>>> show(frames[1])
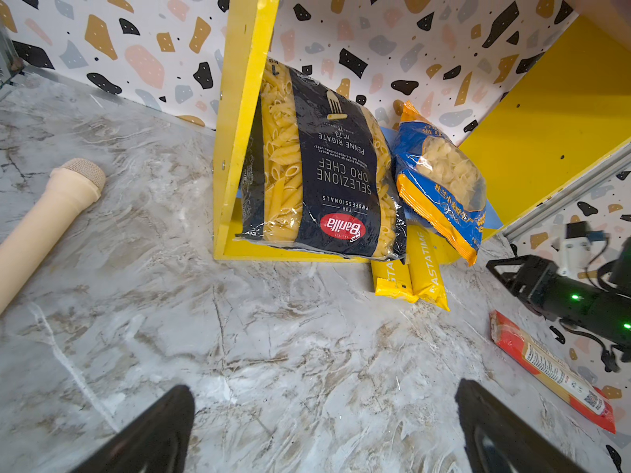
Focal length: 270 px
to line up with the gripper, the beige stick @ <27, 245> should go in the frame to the right.
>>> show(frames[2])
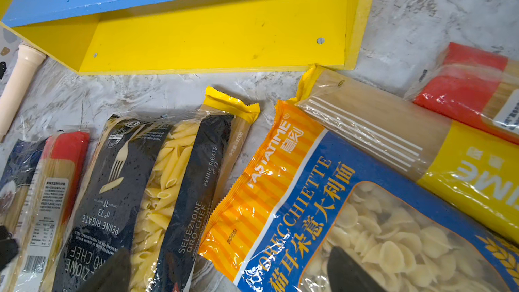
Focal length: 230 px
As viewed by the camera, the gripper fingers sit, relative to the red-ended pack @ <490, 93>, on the left.
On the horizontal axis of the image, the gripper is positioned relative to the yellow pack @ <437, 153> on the left.
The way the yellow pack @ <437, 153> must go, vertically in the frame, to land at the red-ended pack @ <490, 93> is up.
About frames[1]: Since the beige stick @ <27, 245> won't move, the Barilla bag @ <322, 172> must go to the left in the image to meet it.
